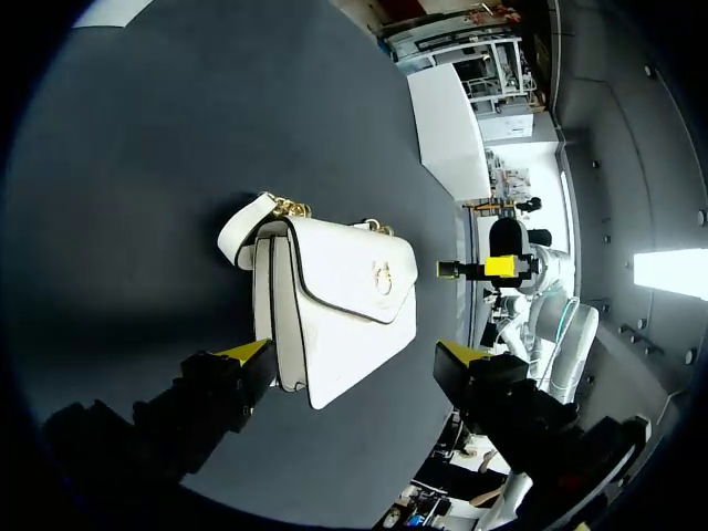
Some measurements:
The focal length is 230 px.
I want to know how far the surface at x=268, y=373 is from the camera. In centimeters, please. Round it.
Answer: approx. 10 centimeters
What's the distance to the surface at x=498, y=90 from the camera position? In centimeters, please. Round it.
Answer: approx. 238 centimeters
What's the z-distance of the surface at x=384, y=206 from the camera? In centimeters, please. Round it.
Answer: approx. 36 centimeters
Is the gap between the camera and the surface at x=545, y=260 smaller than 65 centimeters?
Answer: yep
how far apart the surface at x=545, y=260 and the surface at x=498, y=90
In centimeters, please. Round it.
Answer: approx. 393 centimeters
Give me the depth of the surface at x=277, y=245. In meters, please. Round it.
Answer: approx. 0.16 meters
